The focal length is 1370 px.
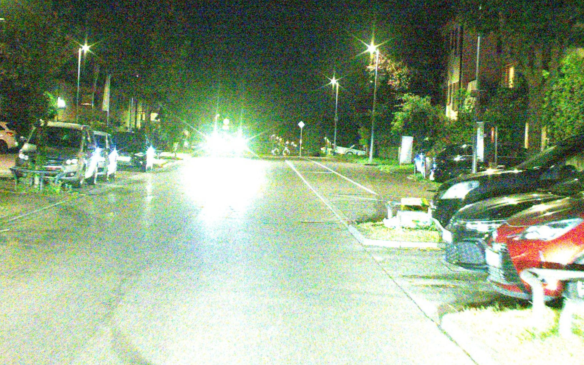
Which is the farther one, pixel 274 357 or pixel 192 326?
pixel 192 326

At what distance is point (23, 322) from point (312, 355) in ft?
8.63

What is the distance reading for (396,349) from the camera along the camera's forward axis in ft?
33.0

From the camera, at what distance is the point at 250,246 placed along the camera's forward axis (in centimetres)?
1909

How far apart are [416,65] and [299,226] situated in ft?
171

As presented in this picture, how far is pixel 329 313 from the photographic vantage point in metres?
12.0

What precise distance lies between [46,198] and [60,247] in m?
11.1

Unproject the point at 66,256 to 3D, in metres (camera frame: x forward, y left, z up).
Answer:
(16.75, 2.75, -0.89)

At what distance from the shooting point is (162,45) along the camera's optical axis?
58.7 m

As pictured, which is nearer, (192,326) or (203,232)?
(192,326)

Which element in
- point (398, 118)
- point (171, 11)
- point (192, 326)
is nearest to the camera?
point (192, 326)

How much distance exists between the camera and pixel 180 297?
1300 cm

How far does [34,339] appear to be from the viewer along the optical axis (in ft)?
33.3

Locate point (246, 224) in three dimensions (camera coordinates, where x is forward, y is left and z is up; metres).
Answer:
(23.71, 0.78, -0.72)

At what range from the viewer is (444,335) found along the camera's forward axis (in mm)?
10737

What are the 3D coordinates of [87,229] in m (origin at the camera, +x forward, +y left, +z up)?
(21.39, 3.18, -0.72)

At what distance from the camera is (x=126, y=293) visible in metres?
13.2

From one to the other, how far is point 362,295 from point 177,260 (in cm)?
391

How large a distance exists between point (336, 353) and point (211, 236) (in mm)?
10954

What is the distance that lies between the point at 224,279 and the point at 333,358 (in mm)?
5299

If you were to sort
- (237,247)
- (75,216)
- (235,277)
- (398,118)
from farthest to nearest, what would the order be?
(398,118) → (75,216) → (237,247) → (235,277)

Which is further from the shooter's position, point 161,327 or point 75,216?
point 75,216

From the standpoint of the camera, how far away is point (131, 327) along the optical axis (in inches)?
434
